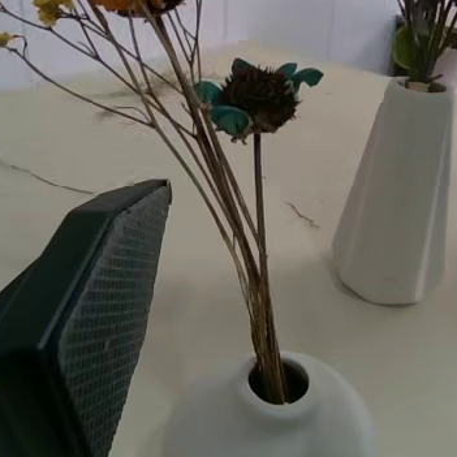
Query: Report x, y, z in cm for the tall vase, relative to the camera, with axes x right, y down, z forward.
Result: (5.4, 4.7, 31.7)
